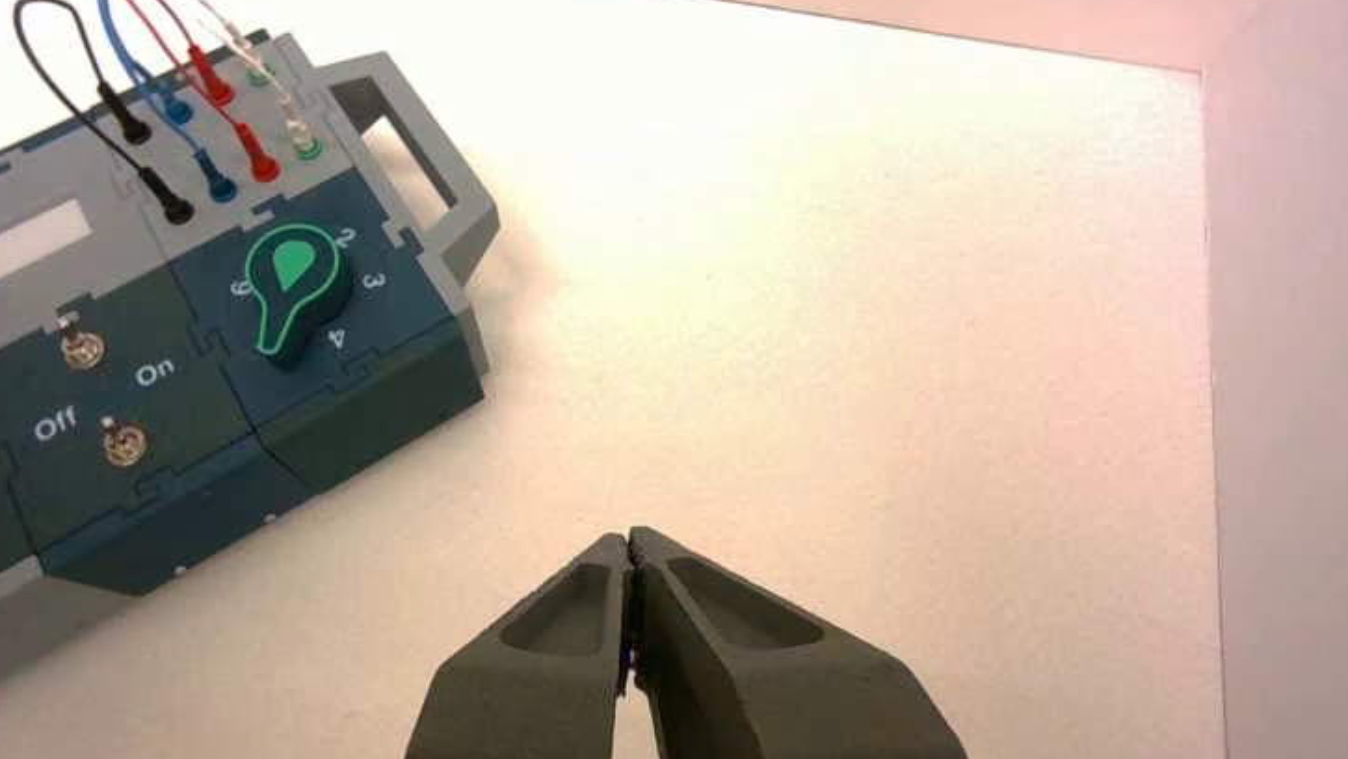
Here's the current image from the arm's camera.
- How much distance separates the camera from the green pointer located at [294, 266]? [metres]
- I'd estimate 0.345 m.
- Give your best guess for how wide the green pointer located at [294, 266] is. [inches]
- I'd estimate 1.6 in.
